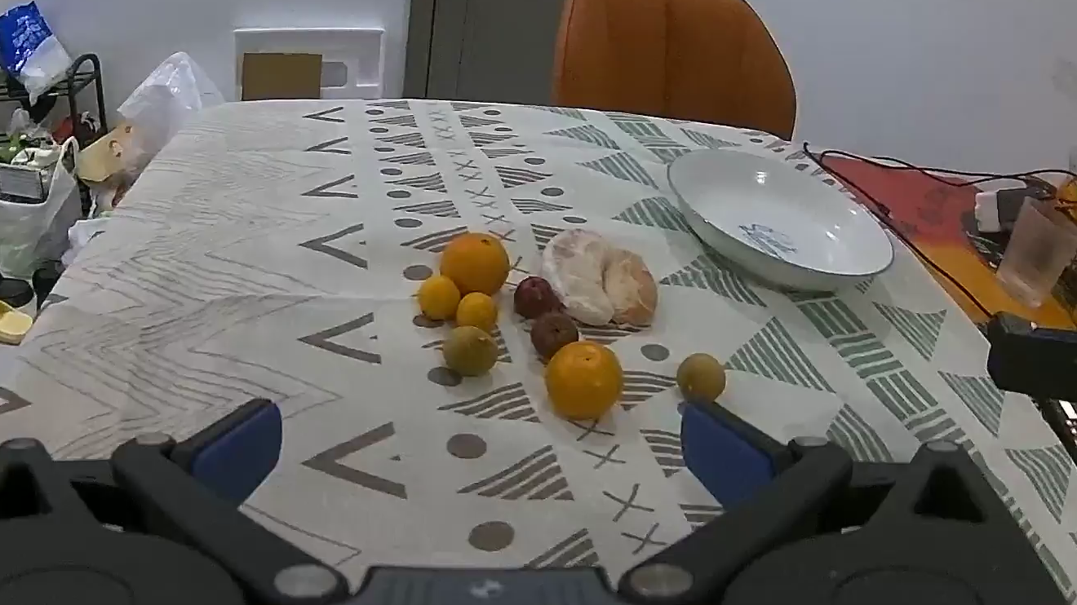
In the photo, is the big orange at x=583, y=376 further right or further left than the white bowl at x=769, y=218? Left
depth relative to the camera, the dark brown fruit at x=552, y=332 vs the white bowl at x=769, y=218: farther or closer? Closer
Seen from the wrist camera, is moving the dark brown fruit at x=552, y=332 toward the white bowl at x=769, y=218 a move to the right or to the left? Right
If the big orange at x=583, y=376 were slid to the white bowl at x=769, y=218, which way would it move in the image, down or up? Up
Is the width of the big orange at x=583, y=376 shorter than 1.6 centimeters? (yes/no) No
The white bowl at x=769, y=218 is fixed in place. Closer to the camera or farther from it: which way does the big orange at x=583, y=376 have to go to reach it? Farther
From the dark brown fruit at x=552, y=332, is the white bowl at x=769, y=218 down or up in the frame? Up
